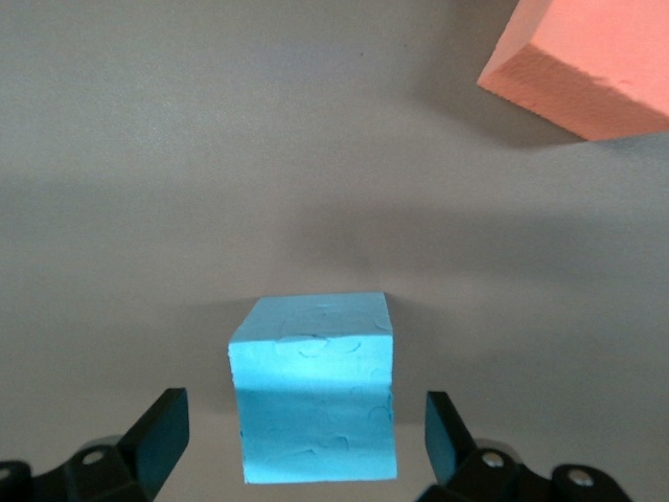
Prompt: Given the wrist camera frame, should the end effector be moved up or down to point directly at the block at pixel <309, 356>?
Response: up

